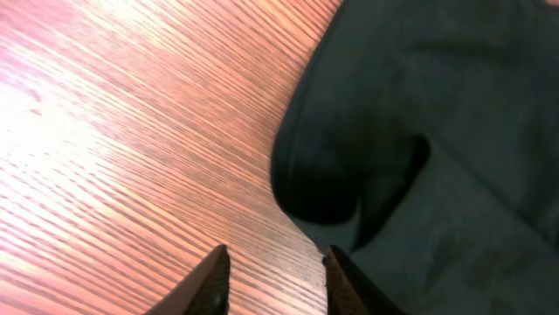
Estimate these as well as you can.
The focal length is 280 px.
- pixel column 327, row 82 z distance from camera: 16.2 centimetres
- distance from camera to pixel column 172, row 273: 19.0 centimetres
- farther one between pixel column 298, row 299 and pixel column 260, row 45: pixel column 298, row 299
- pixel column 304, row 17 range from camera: 14.9 centimetres
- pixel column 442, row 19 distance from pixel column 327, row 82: 7.5 centimetres
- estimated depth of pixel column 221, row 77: 15.3 centimetres
